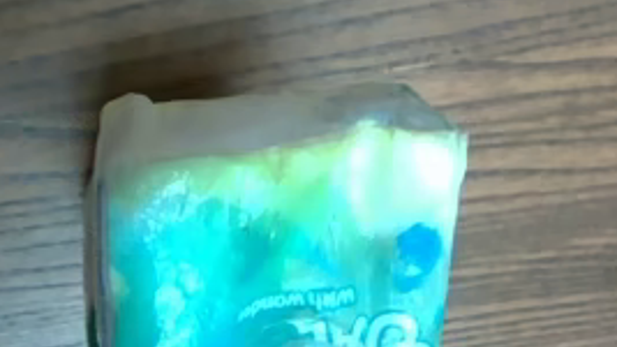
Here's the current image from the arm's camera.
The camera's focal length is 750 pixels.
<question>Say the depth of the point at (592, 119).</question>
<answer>24.3 centimetres.</answer>
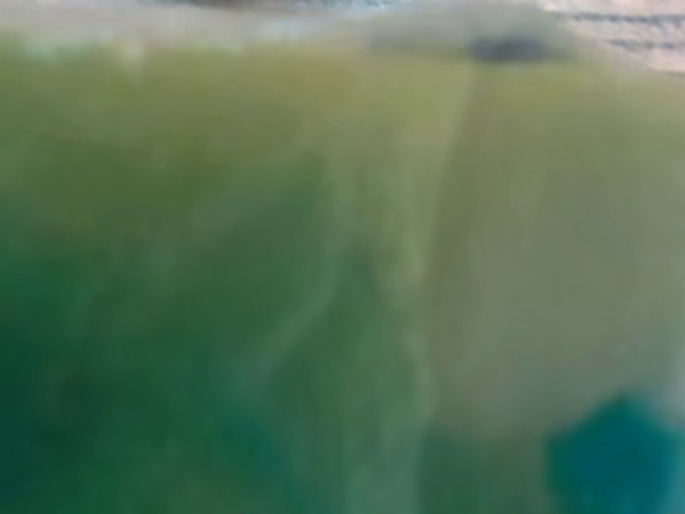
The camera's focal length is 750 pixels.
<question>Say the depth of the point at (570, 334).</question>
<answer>14.9 centimetres.</answer>
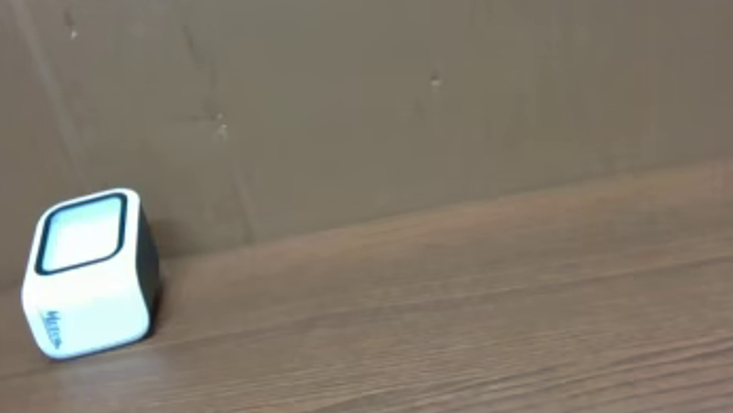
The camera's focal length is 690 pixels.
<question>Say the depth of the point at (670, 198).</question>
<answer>55.6 centimetres.</answer>
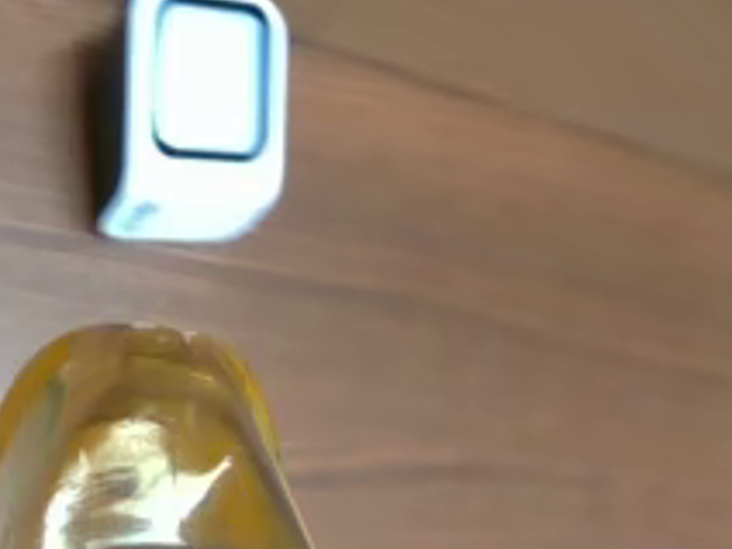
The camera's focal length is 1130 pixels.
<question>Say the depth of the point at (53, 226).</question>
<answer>58.8 centimetres.</answer>
